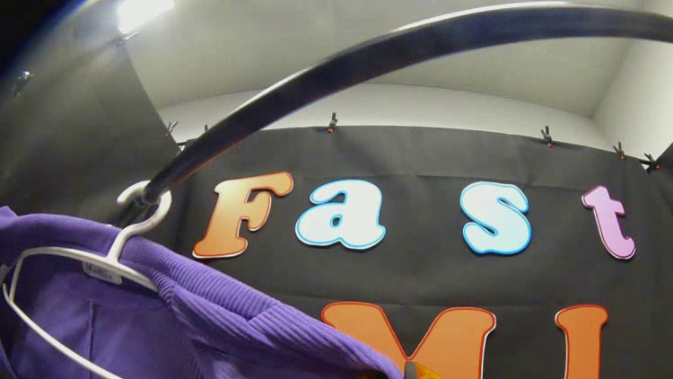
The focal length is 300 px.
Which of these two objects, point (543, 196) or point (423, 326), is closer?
point (423, 326)

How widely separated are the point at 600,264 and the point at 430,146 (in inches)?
24.44

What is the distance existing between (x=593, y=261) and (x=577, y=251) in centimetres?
5.7

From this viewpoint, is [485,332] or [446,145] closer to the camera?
[485,332]

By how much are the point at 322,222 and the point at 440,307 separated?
0.34 meters

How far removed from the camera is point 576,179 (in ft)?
2.24

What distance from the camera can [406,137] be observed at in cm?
86.3

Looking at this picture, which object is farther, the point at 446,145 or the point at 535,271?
the point at 446,145

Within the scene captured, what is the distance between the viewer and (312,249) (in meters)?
0.63

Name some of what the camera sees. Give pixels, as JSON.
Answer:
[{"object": "white hanger", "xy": [74, 255]}, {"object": "rail", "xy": [388, 45]}]

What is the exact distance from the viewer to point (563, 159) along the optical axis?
0.75 meters

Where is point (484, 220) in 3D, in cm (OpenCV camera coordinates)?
(36.1, 7.8, 63.6)

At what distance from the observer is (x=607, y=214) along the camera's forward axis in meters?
0.56

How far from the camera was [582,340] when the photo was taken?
353 millimetres

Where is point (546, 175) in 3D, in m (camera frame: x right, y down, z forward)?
(0.629, -0.079, 0.712)

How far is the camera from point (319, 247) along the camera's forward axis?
2.073 feet

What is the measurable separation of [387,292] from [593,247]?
0.56 meters

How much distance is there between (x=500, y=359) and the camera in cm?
39.8
